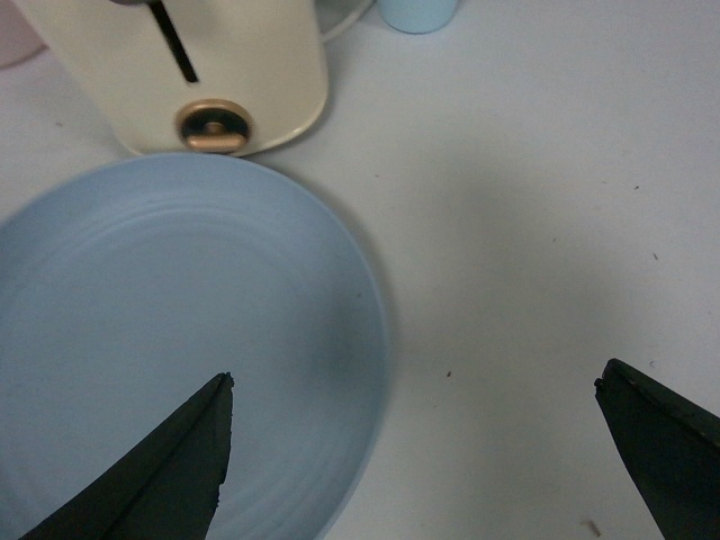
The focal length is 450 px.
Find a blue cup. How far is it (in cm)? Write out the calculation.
Pixel: (423, 23)
Endpoints: (381, 16), (451, 16)
Size in pixels = 451 - 381 = 70 px
Real size ≈ 4.9 cm
Depth = focal length × real size / size in pixels = 450 × 4.9 / 70 = 31.5 cm
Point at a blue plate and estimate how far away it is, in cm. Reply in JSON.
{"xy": [163, 272], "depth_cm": 24.7}
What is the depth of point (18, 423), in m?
0.218
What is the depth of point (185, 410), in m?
0.083
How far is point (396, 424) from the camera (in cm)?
22.2
